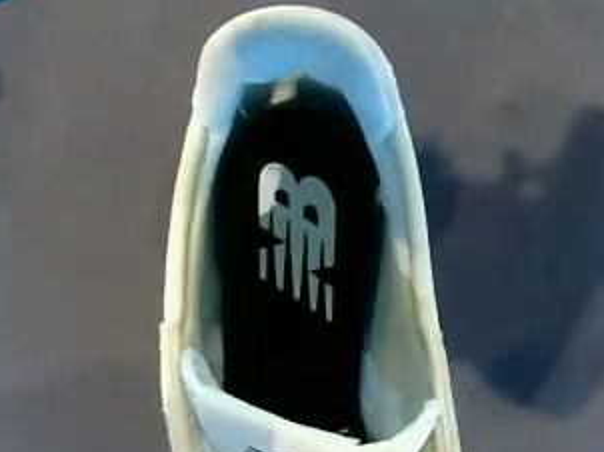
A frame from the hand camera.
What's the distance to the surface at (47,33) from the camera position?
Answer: Roughly 20.3 cm.
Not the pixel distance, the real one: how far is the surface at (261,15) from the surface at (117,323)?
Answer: Somewhere around 17.4 cm.
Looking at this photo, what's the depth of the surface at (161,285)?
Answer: I'd estimate 20.0 cm.
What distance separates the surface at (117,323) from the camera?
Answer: The camera is 19.9 cm from the surface at (117,323).
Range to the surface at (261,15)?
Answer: Roughly 7.9 cm.
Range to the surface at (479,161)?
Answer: The camera is 20.0 cm from the surface at (479,161).
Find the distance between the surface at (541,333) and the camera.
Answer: About 19.8 cm.
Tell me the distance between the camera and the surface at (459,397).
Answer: The depth is 19.8 cm.
